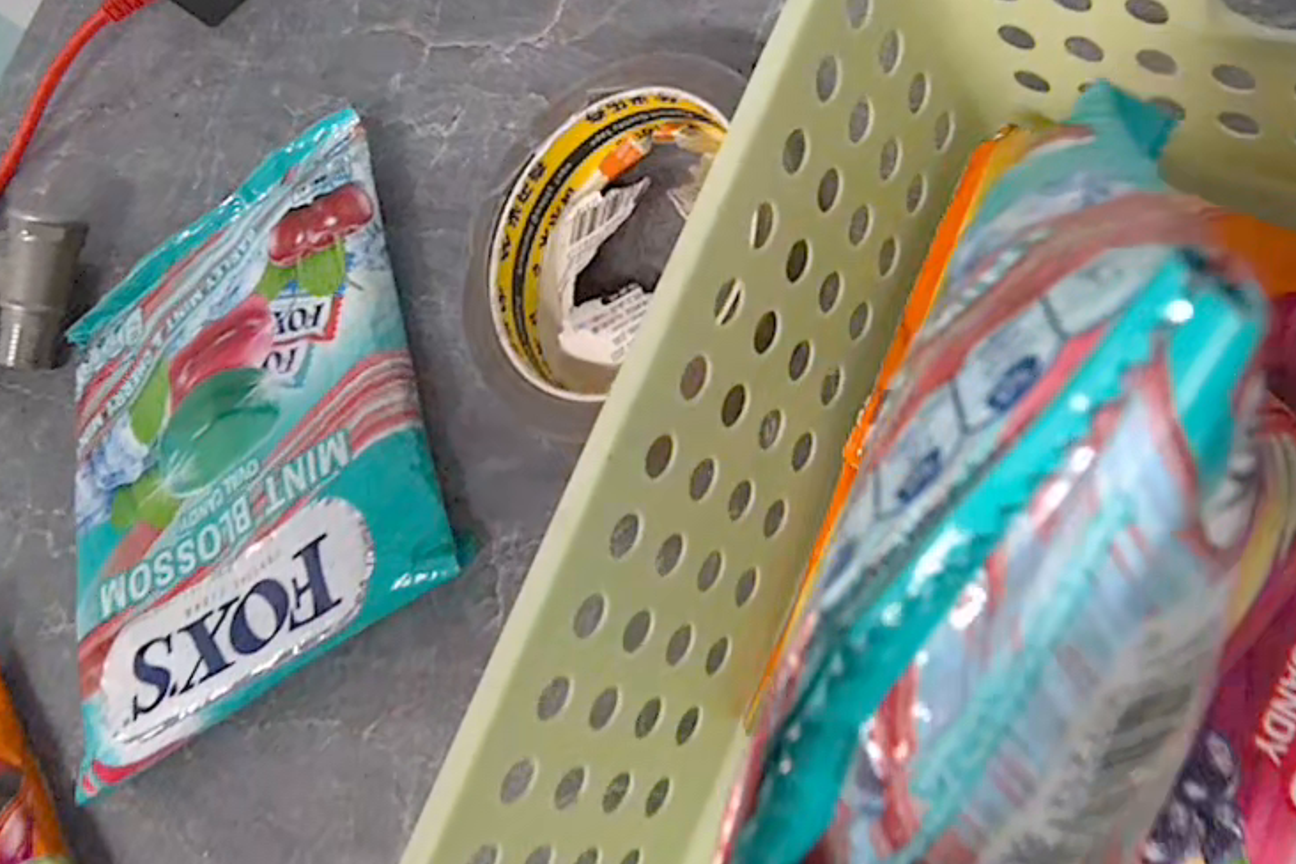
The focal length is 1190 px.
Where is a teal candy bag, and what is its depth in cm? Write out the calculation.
Location: (1011, 620)
Endpoints: (797, 614), (1177, 765)
Apparent size = √((1177 - 797)² + (765 - 614)²) = 409 px
Actual size ≈ 3.1 cm
Depth = focal length × actual size / apparent size = 1190 × 3.1 / 409 = 9.0 cm
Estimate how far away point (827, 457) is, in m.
0.265
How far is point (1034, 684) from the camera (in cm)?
8.3
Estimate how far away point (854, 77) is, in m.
0.235
